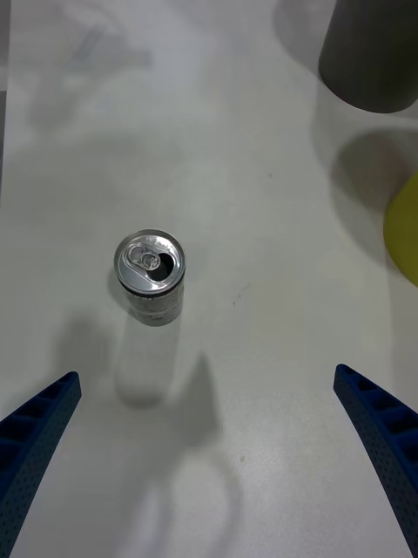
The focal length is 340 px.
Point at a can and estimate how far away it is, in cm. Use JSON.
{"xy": [151, 272], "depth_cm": 24.3}
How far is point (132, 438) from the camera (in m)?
0.295
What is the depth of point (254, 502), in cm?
28.8
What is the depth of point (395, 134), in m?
0.459
